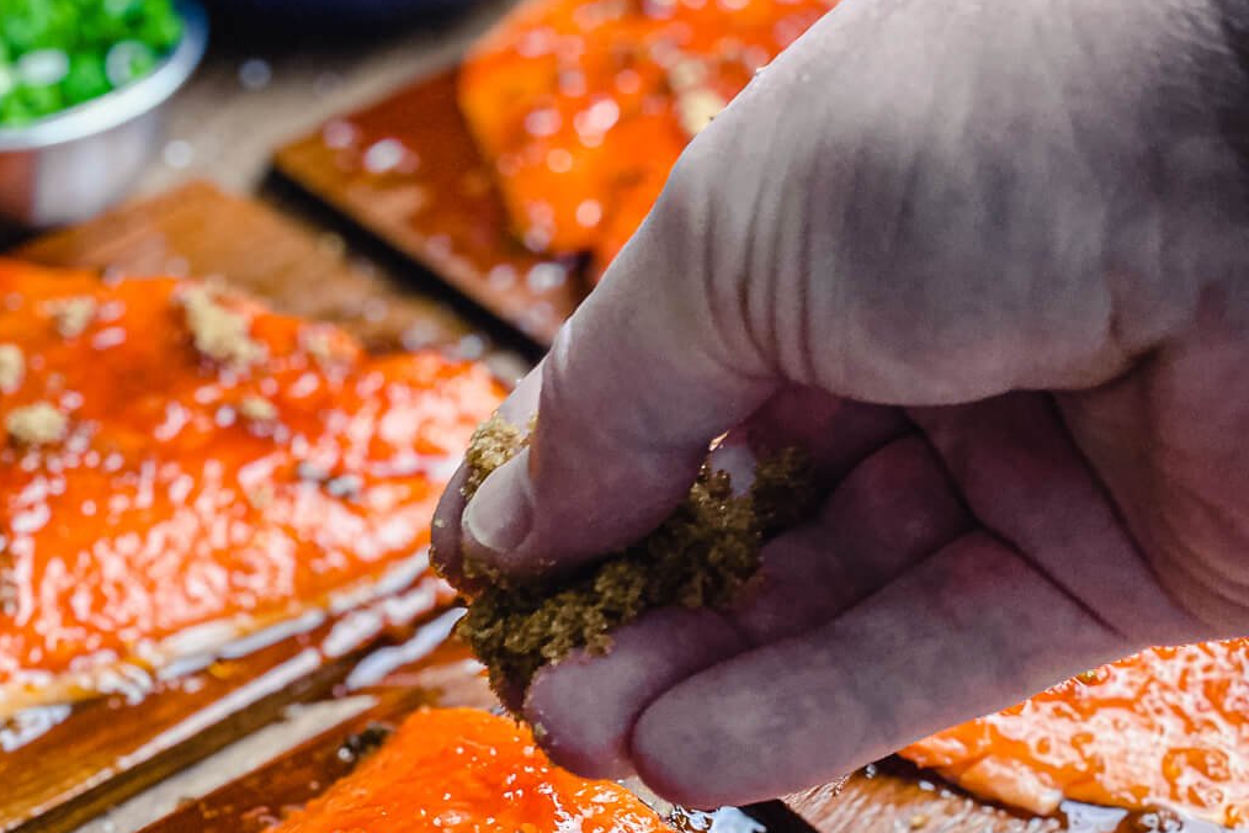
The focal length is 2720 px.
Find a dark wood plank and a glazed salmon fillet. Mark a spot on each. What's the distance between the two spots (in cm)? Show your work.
Dark wood plank: at (431, 202), depth ≈ 64.5 cm
Glazed salmon fillet: at (648, 69), depth ≈ 67.2 cm
Offset in the image plane ≈ 6.5 cm
Depth offset = 67.2 - 64.5 = 2.7 cm
Distance = √(offset in the image plane² + depth offset²) = √(6.5² + 2.7²) = 7.0 cm
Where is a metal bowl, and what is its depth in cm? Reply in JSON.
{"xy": [8, 155], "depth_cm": 62.4}
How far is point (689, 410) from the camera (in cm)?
44.2
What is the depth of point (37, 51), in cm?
65.0
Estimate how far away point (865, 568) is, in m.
0.486
